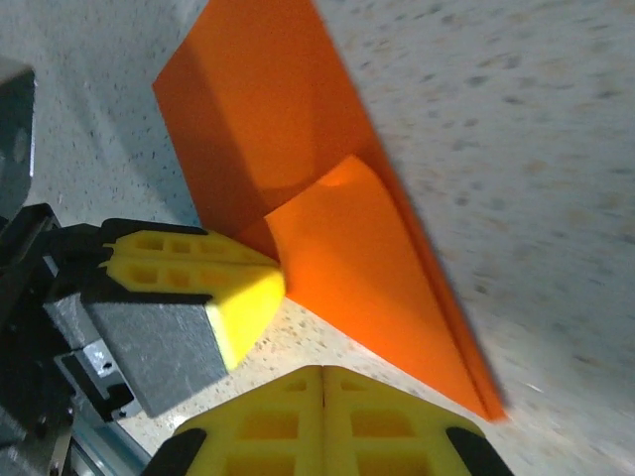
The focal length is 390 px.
quick q: the spot at (47, 110) under 15 cm from the cam?
[1] No [2] Yes
1
As seen in the photo, which lies farther from the camera: the spot at (530, 136) or the spot at (359, 278)?
[1] the spot at (530, 136) [2] the spot at (359, 278)
2
The spot at (458, 405) and the spot at (316, 333): which is further from the camera?
[1] the spot at (316, 333) [2] the spot at (458, 405)
1
What distance is the spot at (467, 77) from the camera at?
[1] 54.6 cm [2] 24.8 cm [3] 11.3 cm [4] 120.0 cm
3
Check: the spot at (49, 257) nearer than 7 cm to camera?
[1] Yes [2] No
2
What's the as-the-crow-flies distance from the spot at (458, 405) to the spot at (47, 110)?
[1] 63.8 cm [2] 121.9 cm [3] 33.4 cm
3
